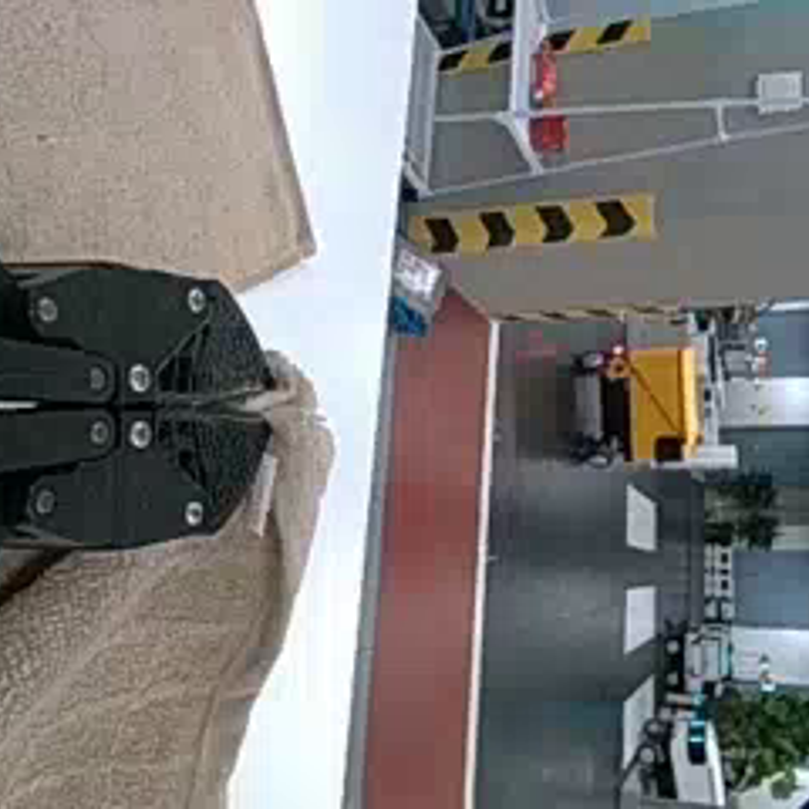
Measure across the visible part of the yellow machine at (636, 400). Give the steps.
Real size ≈ 67.8 cm
Edge pixels: (634, 352), (639, 460)
Apparent size = sqrt((639 - 634)^2 + (460 - 352)^2) = 108 px
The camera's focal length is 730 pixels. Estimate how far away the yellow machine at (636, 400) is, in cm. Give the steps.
Depth = focal length * real size / apparent size = 730 * 67.8 / 108 = 458.3 cm
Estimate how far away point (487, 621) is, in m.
3.112
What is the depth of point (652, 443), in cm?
457.8
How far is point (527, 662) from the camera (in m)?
3.644
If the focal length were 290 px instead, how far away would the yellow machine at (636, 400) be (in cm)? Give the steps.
Depth = focal length * real size / apparent size = 290 * 67.8 / 108 = 182.1 cm
